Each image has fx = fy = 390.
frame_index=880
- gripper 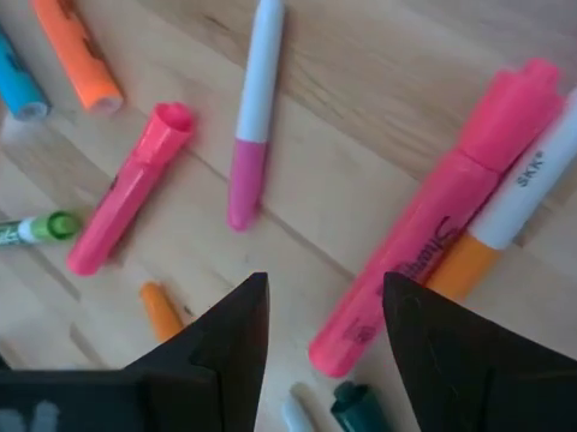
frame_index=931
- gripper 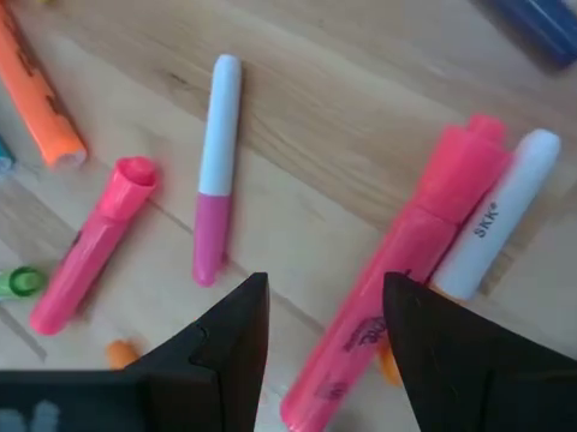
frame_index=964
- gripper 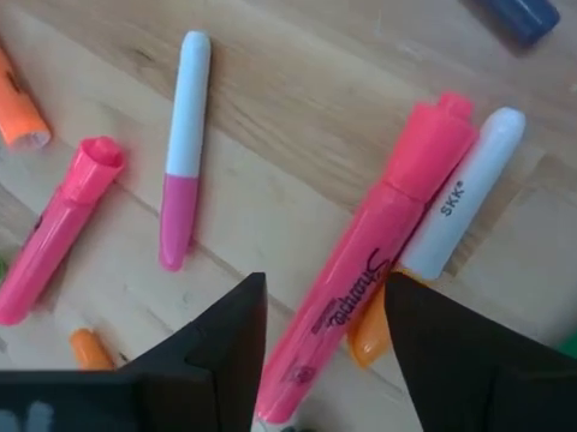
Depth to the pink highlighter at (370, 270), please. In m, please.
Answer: 0.117
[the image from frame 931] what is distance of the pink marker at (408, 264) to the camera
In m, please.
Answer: 0.115
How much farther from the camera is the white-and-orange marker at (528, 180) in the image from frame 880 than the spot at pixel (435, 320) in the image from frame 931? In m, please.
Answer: 0.033
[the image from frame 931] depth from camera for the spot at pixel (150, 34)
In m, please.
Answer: 0.161
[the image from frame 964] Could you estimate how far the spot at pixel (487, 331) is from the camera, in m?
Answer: 0.070
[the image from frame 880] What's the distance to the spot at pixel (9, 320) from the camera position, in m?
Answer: 0.311
